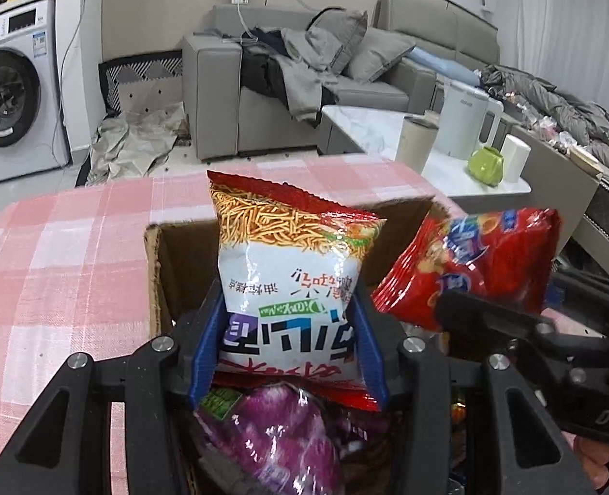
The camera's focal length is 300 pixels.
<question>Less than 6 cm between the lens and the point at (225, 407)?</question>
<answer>no</answer>
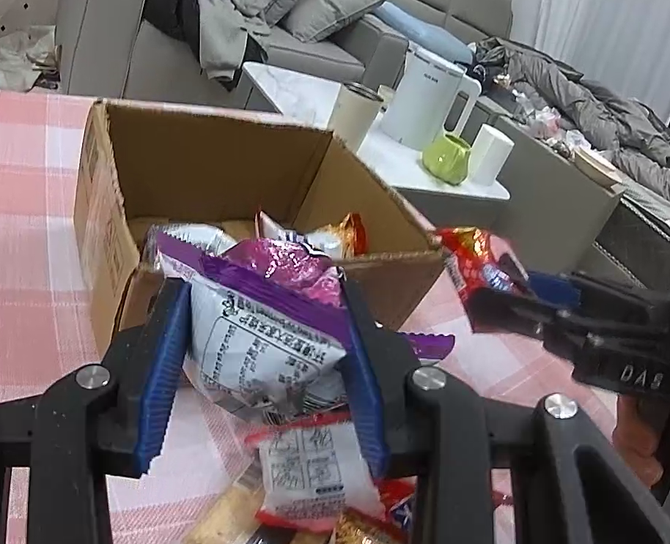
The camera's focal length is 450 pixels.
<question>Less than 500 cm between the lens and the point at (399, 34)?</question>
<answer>yes</answer>
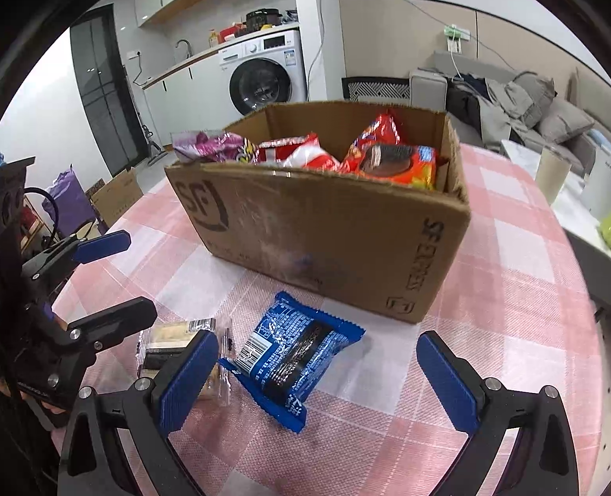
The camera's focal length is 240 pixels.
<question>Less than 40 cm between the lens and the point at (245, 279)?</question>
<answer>yes</answer>
